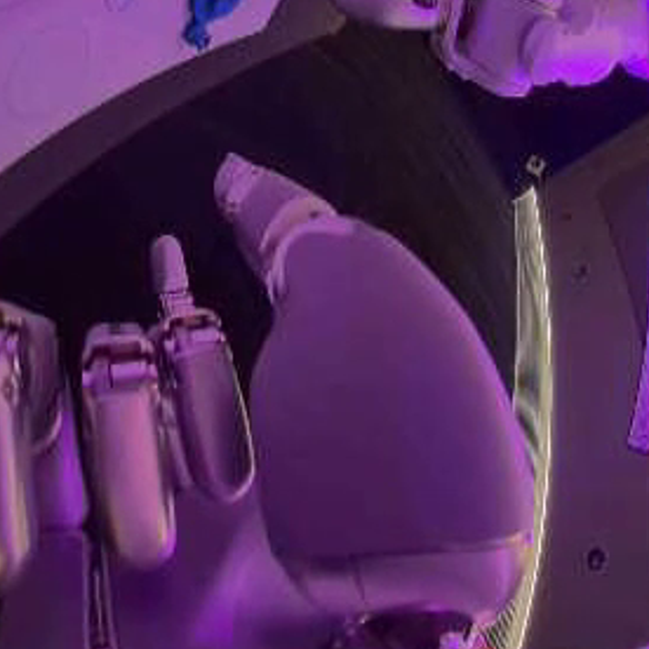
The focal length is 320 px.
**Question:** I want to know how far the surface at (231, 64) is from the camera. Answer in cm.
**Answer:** Around 37.1 centimeters.

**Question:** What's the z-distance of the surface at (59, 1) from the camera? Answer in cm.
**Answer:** About 9.2 centimeters from the camera.

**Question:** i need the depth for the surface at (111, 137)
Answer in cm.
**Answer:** Estimated at 25.7 centimeters.

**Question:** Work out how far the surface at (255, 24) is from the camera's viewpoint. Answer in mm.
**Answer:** It's 317 millimeters away.

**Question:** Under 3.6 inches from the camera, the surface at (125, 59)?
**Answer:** no

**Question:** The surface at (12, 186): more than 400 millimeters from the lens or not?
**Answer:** no

